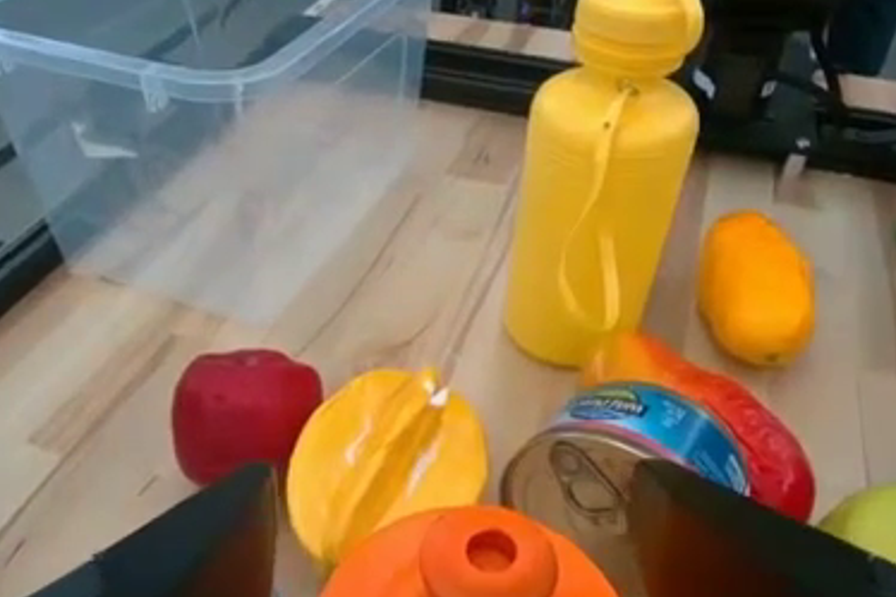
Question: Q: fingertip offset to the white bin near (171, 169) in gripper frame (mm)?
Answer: Left by 118 millimeters, then up by 15 millimeters, then forward by 277 millimeters

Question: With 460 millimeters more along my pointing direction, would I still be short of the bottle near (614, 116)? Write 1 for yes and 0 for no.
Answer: 0

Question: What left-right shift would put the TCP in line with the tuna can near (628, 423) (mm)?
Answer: Right by 70 millimeters

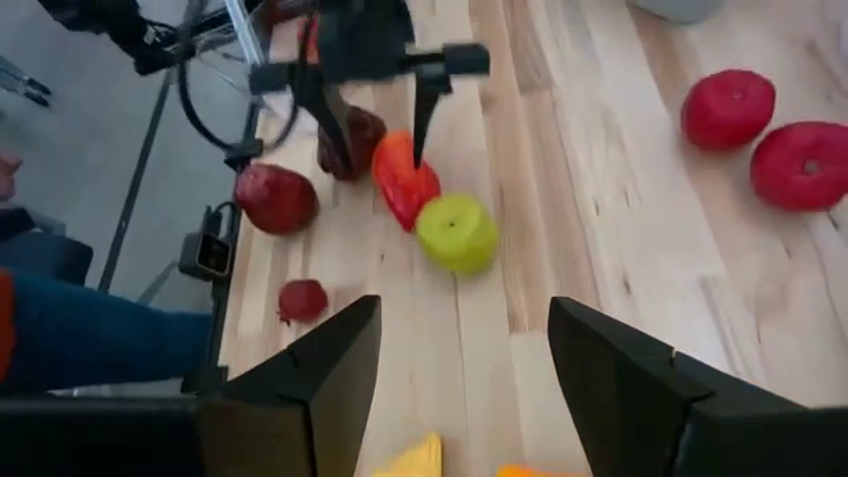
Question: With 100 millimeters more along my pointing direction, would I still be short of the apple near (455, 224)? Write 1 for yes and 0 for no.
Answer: 1

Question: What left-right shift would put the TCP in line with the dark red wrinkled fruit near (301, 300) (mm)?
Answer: Left by 131 millimeters

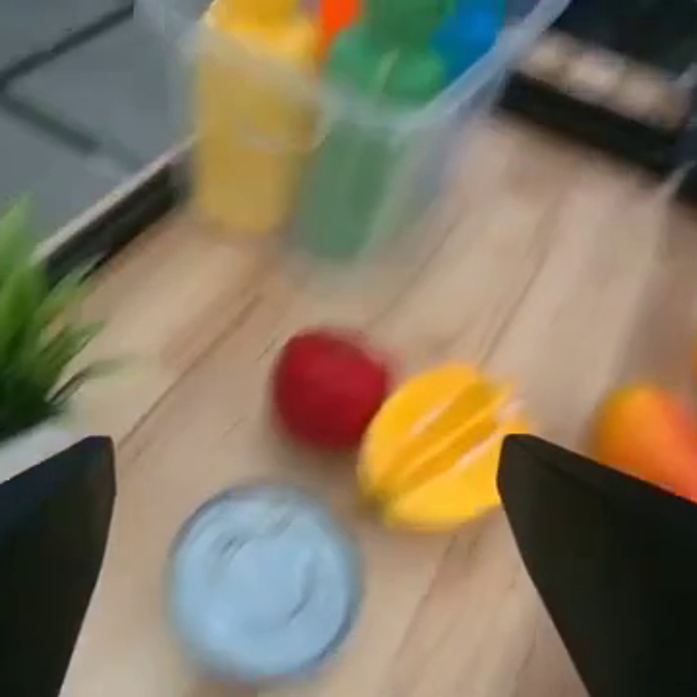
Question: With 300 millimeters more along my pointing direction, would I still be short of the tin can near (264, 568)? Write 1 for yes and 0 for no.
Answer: 0

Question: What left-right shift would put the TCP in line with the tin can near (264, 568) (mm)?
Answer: Left by 9 millimeters

